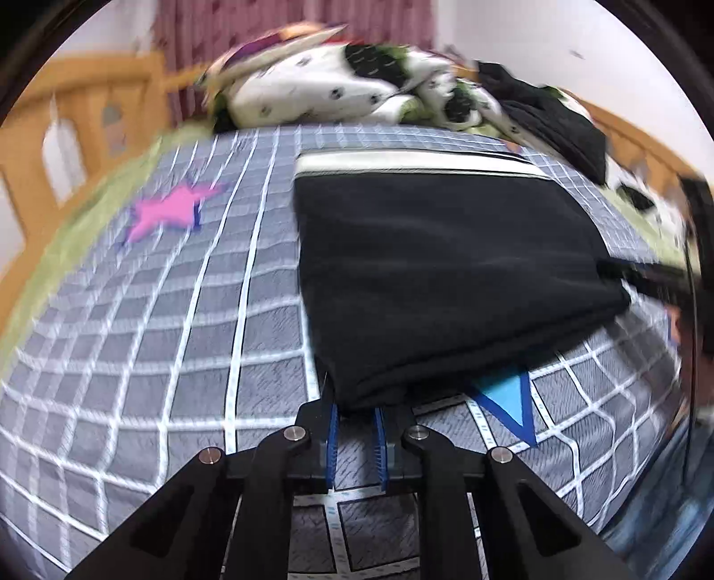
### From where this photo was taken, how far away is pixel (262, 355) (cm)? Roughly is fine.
15cm

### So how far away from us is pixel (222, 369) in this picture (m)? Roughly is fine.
0.14m

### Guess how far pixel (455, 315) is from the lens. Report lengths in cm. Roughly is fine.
14cm

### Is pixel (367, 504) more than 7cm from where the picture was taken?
yes

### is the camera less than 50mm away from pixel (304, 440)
no

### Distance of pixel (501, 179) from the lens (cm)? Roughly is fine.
25cm

